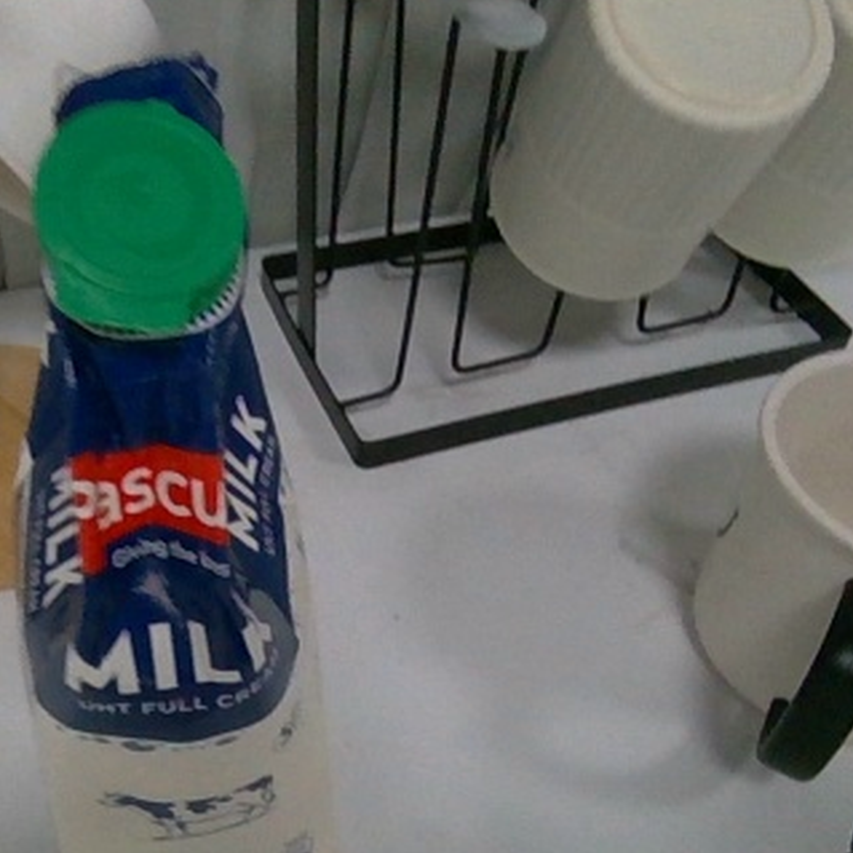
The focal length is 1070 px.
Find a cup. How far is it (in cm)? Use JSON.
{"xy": [675, 76], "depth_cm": 29.6}
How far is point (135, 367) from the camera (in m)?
0.157
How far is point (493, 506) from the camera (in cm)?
39.9
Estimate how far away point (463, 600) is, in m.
0.369
